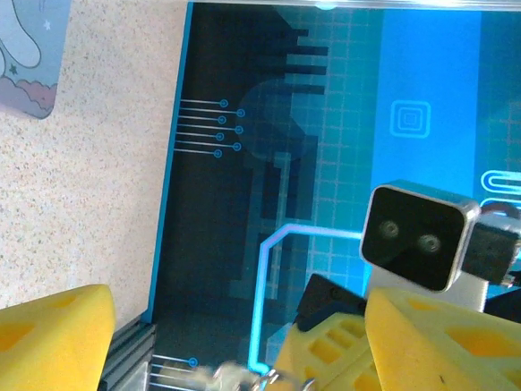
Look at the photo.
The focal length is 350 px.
With 9 in more along my pointing direction, would I still be short of the pale blue cartoon tin at (2, 33)? Write 1 for yes and 0 for no.
Answer:
0
How far does the pale blue cartoon tin at (2, 33) sit to either side of the jaws? Answer in a sentence.
Answer:
Seen from the wrist camera, the pale blue cartoon tin at (2, 33) is offset from the fingertips by 5.0 in left.
Up or down relative to the camera picture to get the arm pointing at the pale blue cartoon tin at (2, 33)? Answer in a sentence.
Answer:
To be aimed dead at the pale blue cartoon tin at (2, 33), I should move in my camera view up.
